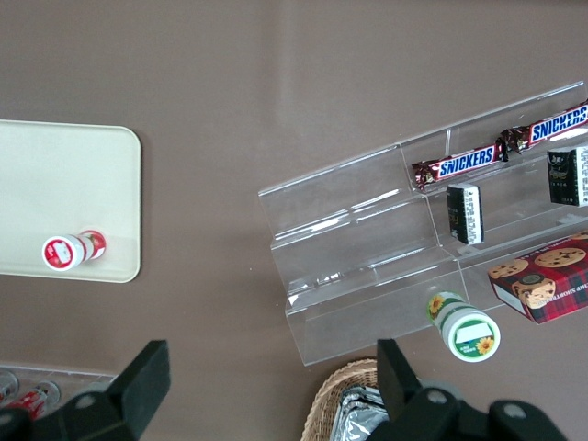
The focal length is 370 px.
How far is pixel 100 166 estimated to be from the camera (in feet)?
1.96

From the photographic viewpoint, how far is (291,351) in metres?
0.63

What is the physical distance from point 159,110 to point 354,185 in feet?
1.08

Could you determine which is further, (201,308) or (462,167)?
(201,308)

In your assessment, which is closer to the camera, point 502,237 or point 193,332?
point 502,237

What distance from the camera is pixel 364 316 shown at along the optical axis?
520 millimetres

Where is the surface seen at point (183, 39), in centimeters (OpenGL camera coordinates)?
(-17.8, 27.4, -56.2)

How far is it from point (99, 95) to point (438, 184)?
546mm

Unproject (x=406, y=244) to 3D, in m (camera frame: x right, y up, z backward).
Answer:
(0.173, -0.044, -0.591)

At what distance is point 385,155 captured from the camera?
0.57m

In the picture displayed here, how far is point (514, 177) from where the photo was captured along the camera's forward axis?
1.867 feet

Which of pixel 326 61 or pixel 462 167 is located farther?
pixel 326 61

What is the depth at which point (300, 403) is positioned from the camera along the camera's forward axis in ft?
2.10

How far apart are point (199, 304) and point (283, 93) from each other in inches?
14.79

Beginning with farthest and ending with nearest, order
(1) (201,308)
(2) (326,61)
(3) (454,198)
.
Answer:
(1) (201,308) > (2) (326,61) > (3) (454,198)

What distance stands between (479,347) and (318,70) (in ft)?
1.42

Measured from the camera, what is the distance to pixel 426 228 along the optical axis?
58.6 cm

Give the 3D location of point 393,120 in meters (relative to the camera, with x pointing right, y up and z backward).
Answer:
(0.146, 0.150, -0.565)

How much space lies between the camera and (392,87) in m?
0.56

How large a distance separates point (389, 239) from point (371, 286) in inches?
3.59

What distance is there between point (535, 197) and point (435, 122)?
19.6 cm

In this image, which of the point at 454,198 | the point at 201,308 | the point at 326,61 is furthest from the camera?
the point at 201,308

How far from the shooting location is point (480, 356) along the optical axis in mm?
342
